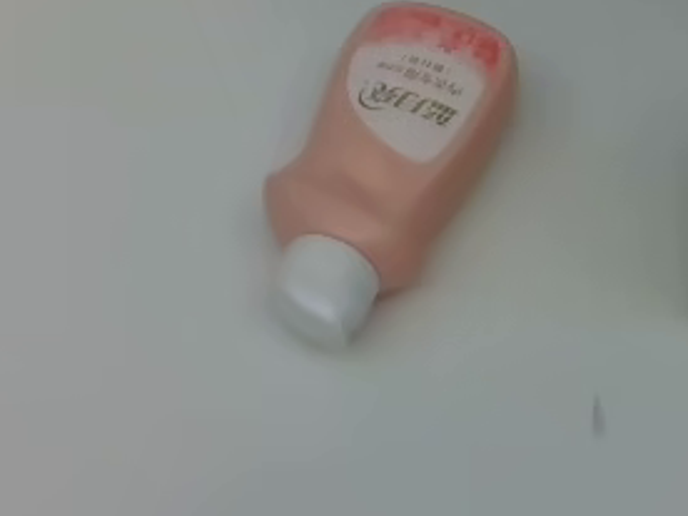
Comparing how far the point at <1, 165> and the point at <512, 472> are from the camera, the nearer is the point at <512, 472>.
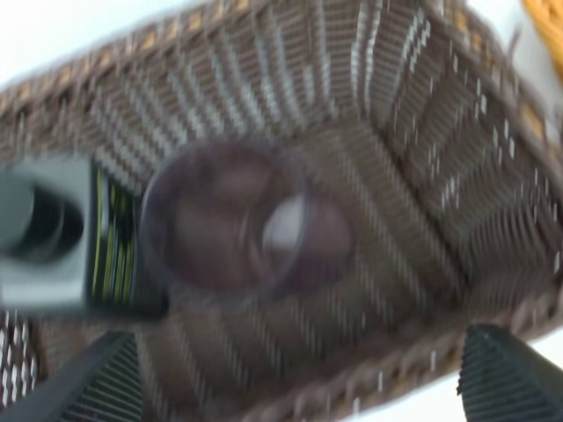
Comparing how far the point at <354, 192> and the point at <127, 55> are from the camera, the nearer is the point at <127, 55>.
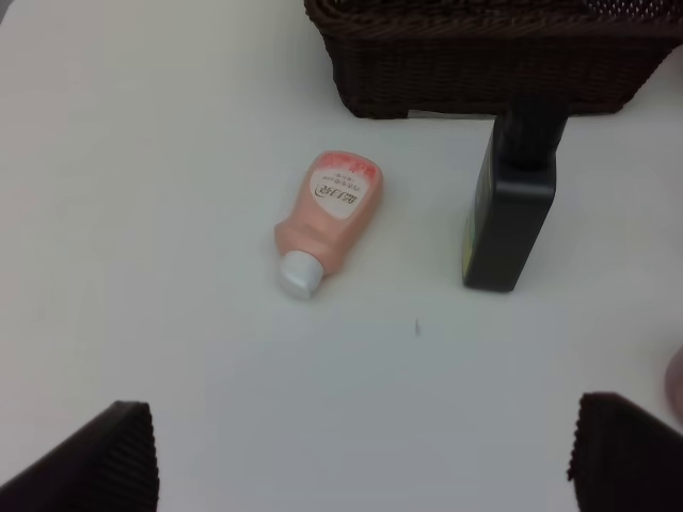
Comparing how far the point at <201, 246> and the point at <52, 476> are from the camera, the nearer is the point at <52, 476>.
